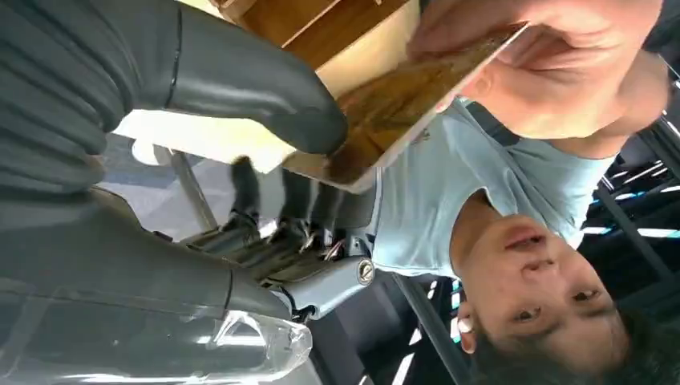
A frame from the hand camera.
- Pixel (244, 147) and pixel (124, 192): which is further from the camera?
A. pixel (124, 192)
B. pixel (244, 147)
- A.
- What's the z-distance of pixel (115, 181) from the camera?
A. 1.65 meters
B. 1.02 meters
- A.
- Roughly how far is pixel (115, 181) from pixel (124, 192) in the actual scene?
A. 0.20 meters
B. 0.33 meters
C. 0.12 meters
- C.
